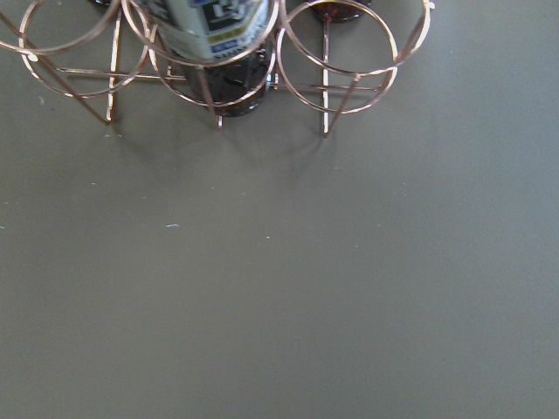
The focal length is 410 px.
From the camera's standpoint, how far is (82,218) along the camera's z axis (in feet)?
1.07

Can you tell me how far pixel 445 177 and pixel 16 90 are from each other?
36.7 cm

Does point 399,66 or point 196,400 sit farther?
point 399,66

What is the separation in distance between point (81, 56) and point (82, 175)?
4.02 inches

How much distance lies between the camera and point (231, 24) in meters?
0.19

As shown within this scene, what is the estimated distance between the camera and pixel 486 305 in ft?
1.10

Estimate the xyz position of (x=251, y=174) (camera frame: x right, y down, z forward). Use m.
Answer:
(-0.023, -0.031, 0.338)

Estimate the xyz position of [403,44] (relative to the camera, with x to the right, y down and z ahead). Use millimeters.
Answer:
(109, -148, 360)

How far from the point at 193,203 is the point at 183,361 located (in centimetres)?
12.4

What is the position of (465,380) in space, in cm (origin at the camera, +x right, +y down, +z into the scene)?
(14.9, 13.5, 32.6)

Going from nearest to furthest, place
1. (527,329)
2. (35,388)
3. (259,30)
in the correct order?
(259,30), (35,388), (527,329)

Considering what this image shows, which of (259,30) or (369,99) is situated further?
(369,99)

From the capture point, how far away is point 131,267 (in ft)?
1.06

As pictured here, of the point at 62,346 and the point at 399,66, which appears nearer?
the point at 62,346

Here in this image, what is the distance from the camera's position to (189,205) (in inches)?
13.05

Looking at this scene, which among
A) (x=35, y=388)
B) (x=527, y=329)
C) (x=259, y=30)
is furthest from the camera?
(x=527, y=329)

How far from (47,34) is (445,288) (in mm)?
396

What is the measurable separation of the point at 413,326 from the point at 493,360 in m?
0.07

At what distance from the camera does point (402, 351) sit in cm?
32.6

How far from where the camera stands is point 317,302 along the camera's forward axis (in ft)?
1.07

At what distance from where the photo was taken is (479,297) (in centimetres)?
33.5

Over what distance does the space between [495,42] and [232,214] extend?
28.2cm

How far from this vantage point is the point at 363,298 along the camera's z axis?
0.33 m
